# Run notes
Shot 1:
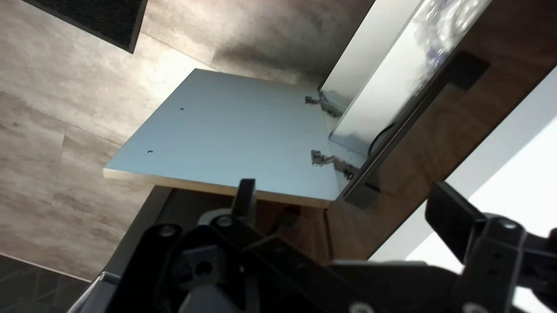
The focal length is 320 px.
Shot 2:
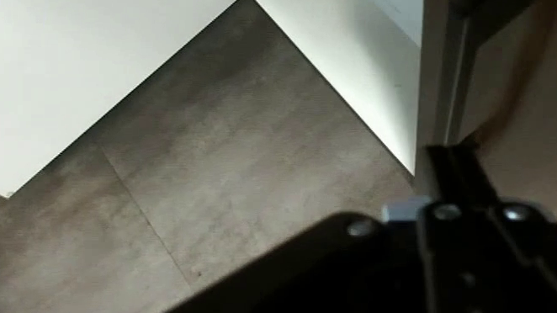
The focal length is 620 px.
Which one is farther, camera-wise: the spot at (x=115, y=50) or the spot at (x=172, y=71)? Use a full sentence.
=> Between the spot at (x=115, y=50) and the spot at (x=172, y=71), the more distant from the lens is the spot at (x=172, y=71).
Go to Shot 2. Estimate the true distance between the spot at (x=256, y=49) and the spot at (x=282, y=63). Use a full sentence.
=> Taking depth into account, the spot at (x=256, y=49) and the spot at (x=282, y=63) are 0.047 metres apart.
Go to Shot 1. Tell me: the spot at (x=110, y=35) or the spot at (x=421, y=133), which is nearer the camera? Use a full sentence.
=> The nearer to the camera, of the spot at (x=110, y=35) and the spot at (x=421, y=133), is the spot at (x=421, y=133).
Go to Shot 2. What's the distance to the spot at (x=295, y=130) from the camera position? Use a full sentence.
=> Measured from the camera, the spot at (x=295, y=130) is 0.853 metres away.
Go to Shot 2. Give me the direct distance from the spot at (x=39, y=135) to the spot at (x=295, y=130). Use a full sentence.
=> The 3D distance between the spot at (x=39, y=135) and the spot at (x=295, y=130) comes to 0.321 metres.
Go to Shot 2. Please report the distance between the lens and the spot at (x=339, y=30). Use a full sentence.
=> The estimated depth of the spot at (x=339, y=30) from the camera is 0.728 metres.
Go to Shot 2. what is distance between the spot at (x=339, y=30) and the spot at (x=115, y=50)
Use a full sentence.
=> distance from the spot at (x=339, y=30) to the spot at (x=115, y=50) is roughly 0.263 metres
